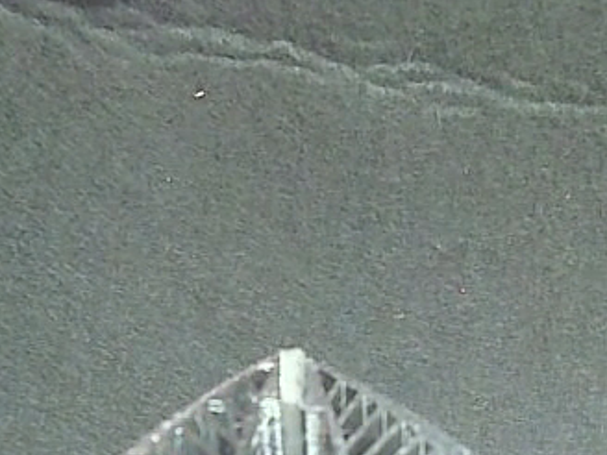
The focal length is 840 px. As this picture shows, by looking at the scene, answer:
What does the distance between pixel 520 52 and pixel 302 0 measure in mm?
74

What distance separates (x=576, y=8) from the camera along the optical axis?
0.267 metres

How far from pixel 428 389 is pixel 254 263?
0.076 metres

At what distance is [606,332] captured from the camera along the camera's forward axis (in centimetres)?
27.9

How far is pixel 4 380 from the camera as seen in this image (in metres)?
0.310

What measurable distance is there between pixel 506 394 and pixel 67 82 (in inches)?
7.46

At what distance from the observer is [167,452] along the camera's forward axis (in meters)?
0.108

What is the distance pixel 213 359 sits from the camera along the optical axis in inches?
11.83

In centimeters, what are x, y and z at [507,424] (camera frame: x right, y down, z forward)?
(7.2, 7.0, 29.1)

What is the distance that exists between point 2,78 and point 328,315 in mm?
142

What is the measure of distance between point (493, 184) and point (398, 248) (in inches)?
1.55

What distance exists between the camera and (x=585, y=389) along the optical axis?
28.4 centimetres

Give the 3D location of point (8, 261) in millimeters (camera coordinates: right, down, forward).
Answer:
(-105, 13, 314)

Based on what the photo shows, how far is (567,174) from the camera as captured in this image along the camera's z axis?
275 millimetres

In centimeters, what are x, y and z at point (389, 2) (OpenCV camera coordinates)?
(2.9, -7.4, 28.0)

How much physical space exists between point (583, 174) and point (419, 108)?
0.194 feet

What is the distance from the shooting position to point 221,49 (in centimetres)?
29.4

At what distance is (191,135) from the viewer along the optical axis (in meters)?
0.300
